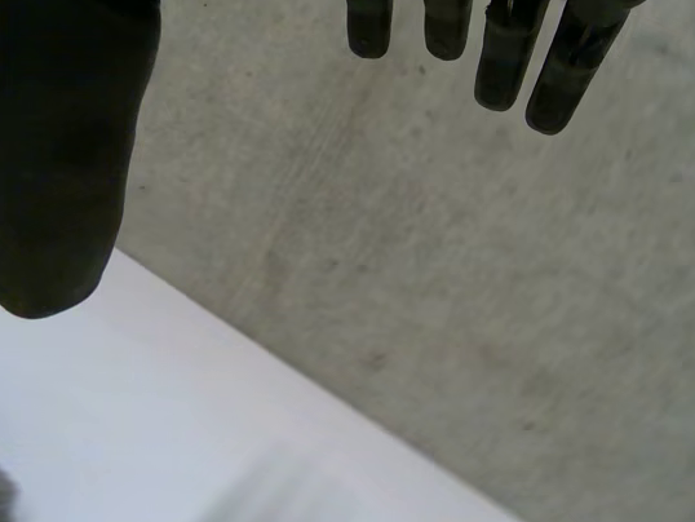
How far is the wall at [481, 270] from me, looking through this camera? 635 mm.
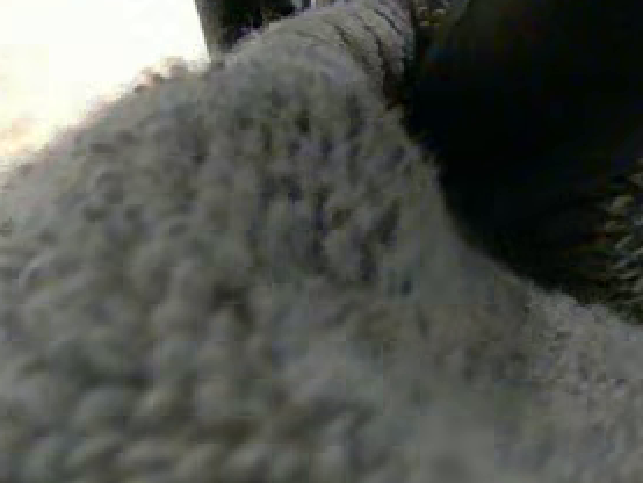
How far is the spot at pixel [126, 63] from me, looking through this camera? 643 mm.
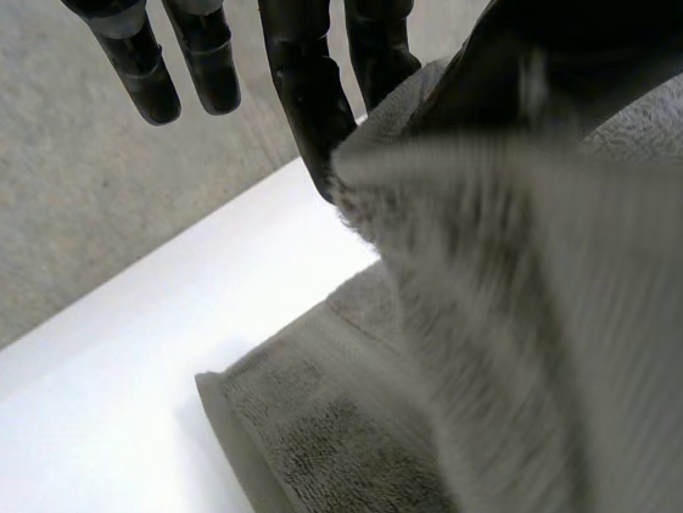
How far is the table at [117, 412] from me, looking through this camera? 354 mm.
